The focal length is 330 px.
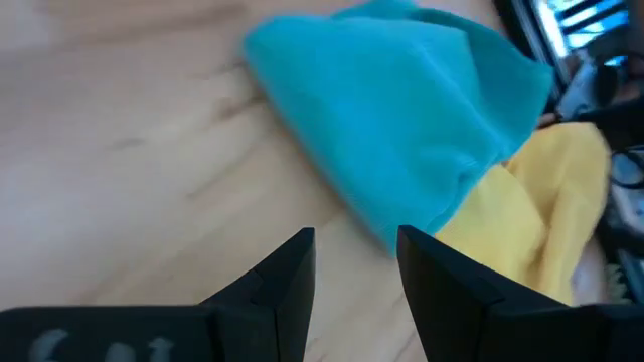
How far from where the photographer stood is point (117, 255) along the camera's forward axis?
0.13 meters

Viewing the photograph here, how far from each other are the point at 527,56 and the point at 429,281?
1.360ft

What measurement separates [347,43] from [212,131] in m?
0.09

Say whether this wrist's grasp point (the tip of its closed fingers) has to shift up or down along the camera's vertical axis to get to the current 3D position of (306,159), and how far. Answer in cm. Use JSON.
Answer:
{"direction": "up", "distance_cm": 3.3}

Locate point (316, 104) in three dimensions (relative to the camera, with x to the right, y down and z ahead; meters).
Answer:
(-0.004, -0.042, 0.170)

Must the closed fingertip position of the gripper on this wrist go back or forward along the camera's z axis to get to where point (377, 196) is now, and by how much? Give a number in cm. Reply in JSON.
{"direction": "forward", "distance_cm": 7.3}

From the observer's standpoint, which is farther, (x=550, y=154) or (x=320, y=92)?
(x=550, y=154)

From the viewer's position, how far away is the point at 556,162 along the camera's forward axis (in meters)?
0.35

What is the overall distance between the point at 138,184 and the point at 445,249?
123 millimetres

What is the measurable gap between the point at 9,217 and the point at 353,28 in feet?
0.57

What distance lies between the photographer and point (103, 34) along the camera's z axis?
138mm

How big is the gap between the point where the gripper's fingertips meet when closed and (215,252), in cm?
7.4

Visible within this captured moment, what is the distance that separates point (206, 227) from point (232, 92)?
0.233 ft

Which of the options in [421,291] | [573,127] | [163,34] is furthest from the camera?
[573,127]

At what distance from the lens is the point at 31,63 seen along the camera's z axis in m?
0.12

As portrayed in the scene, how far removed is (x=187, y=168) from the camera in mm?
149

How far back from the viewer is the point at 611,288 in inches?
17.22

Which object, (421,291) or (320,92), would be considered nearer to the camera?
(421,291)

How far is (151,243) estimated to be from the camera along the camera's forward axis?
0.14 m

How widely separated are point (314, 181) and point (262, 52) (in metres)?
0.07

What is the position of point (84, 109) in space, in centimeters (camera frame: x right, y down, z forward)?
(-9.7, -3.0, 13.0)

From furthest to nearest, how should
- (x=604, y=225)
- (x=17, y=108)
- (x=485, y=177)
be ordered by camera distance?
1. (x=604, y=225)
2. (x=485, y=177)
3. (x=17, y=108)

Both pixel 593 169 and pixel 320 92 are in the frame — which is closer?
pixel 320 92

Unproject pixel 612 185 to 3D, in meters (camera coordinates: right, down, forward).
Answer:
(0.366, 0.002, 0.411)

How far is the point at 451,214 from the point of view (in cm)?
22.0

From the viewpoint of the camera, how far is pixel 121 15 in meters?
0.14

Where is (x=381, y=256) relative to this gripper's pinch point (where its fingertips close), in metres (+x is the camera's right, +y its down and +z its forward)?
(0.026, 0.027, 0.099)
